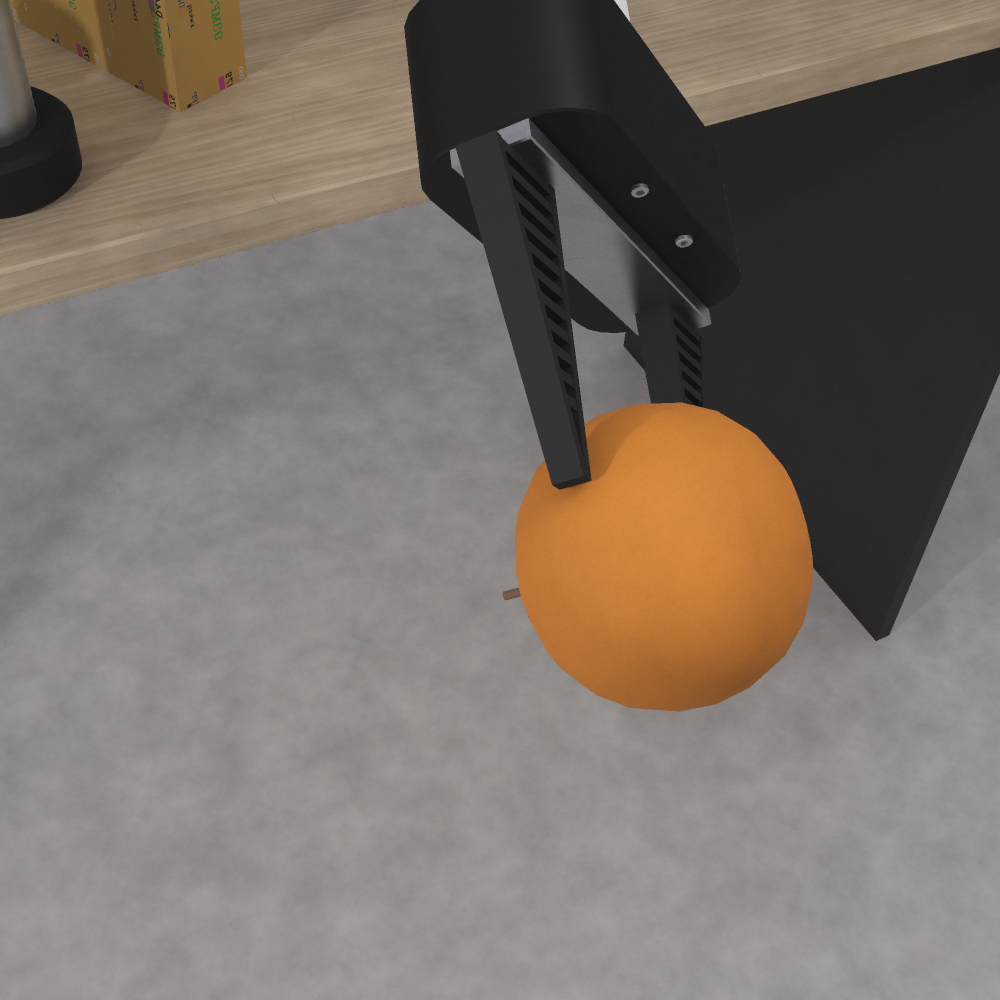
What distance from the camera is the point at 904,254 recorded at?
1.352m

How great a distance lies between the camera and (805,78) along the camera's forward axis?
926 millimetres

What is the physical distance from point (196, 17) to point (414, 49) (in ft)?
1.671

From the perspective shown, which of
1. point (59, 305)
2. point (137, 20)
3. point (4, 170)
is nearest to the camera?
point (4, 170)

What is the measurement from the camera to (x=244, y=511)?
171.2 cm

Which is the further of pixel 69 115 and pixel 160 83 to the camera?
pixel 160 83

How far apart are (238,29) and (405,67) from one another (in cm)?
11.0

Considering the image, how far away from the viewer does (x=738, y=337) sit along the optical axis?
1.674m

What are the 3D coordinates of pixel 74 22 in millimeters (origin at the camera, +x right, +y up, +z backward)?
(-269, 301, -864)

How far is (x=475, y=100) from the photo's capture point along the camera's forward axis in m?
0.344

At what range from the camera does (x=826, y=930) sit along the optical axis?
1.371 m

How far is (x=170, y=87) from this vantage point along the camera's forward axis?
2.743ft

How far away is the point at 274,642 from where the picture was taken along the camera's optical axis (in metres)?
1.579

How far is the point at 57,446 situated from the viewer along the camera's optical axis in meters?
1.774

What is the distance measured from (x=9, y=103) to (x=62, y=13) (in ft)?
0.519

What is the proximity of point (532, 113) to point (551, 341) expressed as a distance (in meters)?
0.057

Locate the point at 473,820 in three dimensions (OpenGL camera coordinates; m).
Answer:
(-0.028, -0.336, -1.436)

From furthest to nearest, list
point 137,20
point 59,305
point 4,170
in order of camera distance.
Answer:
point 59,305, point 137,20, point 4,170

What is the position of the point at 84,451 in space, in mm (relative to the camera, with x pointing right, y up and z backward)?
(-537, 63, -1770)

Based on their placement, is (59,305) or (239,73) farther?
(59,305)

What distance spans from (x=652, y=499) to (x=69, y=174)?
56.4 centimetres

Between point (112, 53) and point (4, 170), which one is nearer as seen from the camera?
point (4, 170)

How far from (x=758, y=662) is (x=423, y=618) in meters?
1.288
